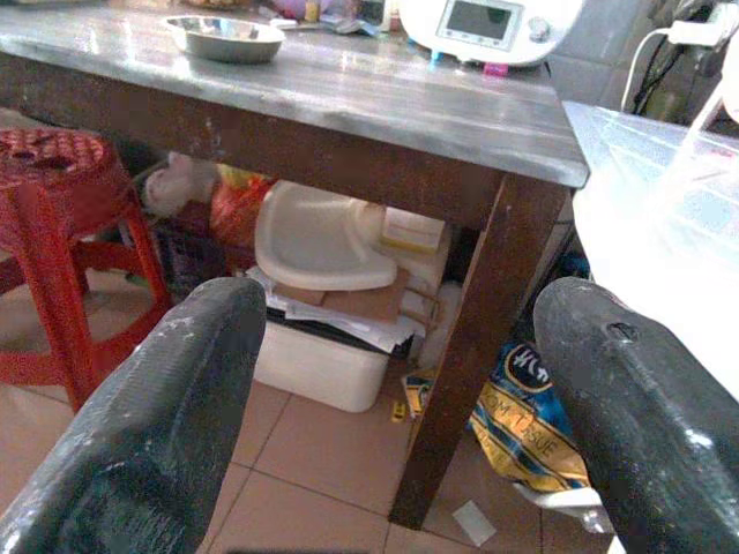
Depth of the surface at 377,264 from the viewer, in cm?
Looks like 94.8 cm.
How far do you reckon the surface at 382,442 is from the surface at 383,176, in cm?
Around 65.8 cm, point to point.
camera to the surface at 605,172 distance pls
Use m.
Estimated at 0.396 m.
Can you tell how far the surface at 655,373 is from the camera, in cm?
The camera is 6.6 cm from the surface at 655,373.
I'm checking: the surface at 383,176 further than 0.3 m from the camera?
yes
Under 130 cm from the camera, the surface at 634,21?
yes
